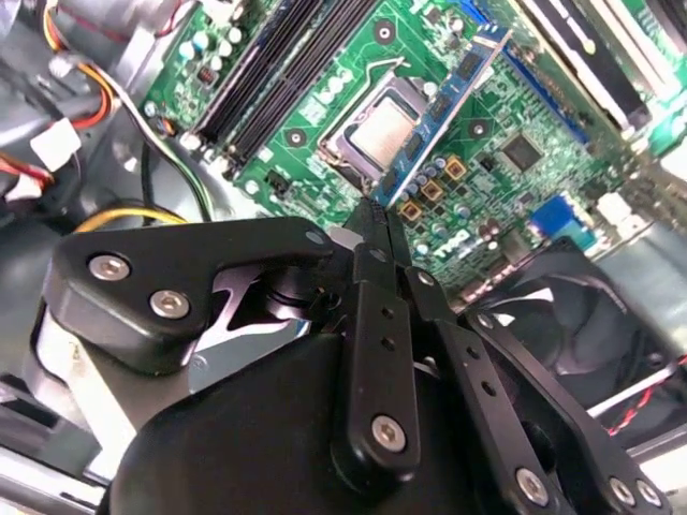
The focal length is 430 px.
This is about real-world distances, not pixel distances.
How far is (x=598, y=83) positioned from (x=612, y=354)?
106mm

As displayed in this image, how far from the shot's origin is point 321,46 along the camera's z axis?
223 mm

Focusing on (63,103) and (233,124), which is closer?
(63,103)

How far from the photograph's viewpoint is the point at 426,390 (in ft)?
0.293

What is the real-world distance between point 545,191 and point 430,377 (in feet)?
0.688

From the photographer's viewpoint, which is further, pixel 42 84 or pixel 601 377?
pixel 42 84

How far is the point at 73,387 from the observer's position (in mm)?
75

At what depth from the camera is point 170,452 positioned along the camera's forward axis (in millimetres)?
55

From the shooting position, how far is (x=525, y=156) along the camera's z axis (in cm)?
24.9

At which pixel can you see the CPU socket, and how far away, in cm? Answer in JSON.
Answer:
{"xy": [376, 133], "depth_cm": 24.2}

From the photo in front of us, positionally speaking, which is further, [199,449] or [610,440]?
[610,440]

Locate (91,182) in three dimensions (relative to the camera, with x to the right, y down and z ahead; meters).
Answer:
(-0.168, -0.048, 0.284)

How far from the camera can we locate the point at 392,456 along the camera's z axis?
0.062m

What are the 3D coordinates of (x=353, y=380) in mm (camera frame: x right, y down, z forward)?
(2, 21, 72)

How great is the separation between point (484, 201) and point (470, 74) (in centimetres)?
11.0

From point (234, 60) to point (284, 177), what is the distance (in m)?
0.072

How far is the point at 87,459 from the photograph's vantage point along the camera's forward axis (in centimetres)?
19.0

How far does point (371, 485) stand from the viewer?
61 mm
